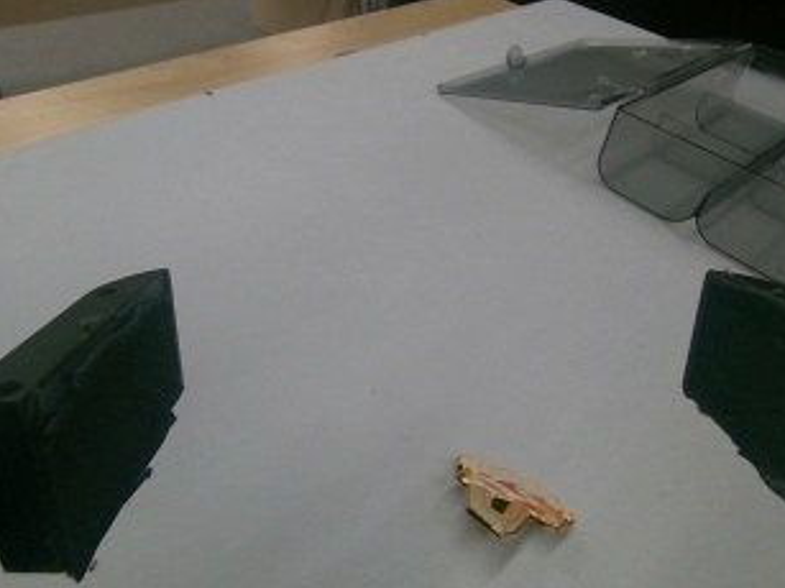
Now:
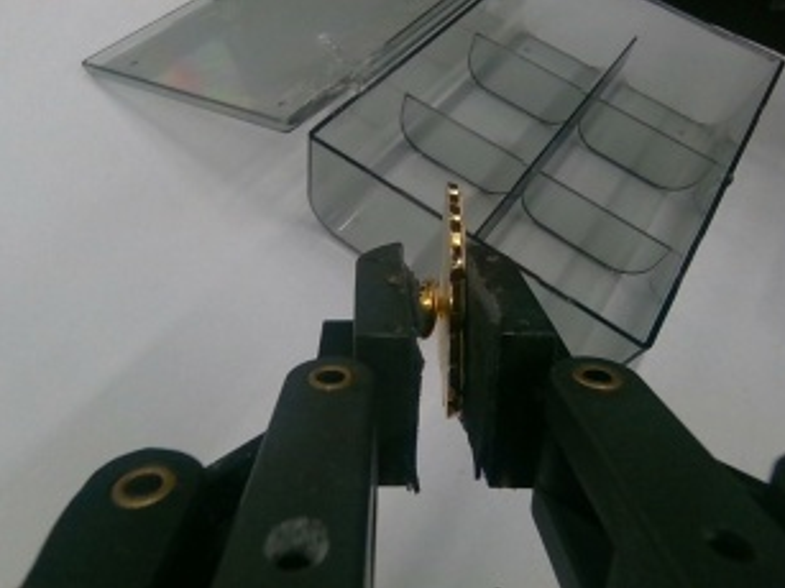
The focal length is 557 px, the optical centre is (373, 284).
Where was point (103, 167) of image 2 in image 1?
[455, 136]
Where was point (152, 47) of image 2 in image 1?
[477, 84]
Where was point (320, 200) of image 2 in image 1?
[609, 159]
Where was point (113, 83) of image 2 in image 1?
[453, 99]
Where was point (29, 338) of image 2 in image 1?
[427, 203]
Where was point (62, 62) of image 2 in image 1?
[422, 86]
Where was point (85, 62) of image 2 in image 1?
[437, 87]
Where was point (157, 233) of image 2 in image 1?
[494, 171]
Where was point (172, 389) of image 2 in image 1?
[516, 241]
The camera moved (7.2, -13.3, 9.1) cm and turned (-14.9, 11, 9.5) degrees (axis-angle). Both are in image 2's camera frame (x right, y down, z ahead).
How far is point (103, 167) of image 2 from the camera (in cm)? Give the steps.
Same point in image 1: (455, 136)
Lens distortion: small
With the camera's turn undone = (455, 136) rotated by (14.9, -11, -9.5) degrees = (309, -37)
Shift in x = 309 - 103 = 206 px
Pixels from centre = 309 - 373 = -64 px
Depth = (focal length * move right - pixels from centre * move ahead) / shift = (557 * 7.2 - (-64) * 9.1) / 206 = (4010.4 - (-582.4)) / 206 = 4592.8 / 206 = 22.3 cm
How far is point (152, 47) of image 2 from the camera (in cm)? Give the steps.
Same point in image 1: (477, 84)
Lens distortion: small
With the camera's turn undone = (477, 84) rotated by (14.9, -11, -9.5) degrees = (324, -105)
Shift in x = 324 - 152 = 172 px
Pixels from centre = 324 - 373 = -49 px
Depth = (focal length * move right - pixels from centre * move ahead) / shift = (557 * 7.2 - (-49) * 9.1) / 172 = (4010.4 - (-445.9)) / 172 = 4456.3 / 172 = 25.9 cm
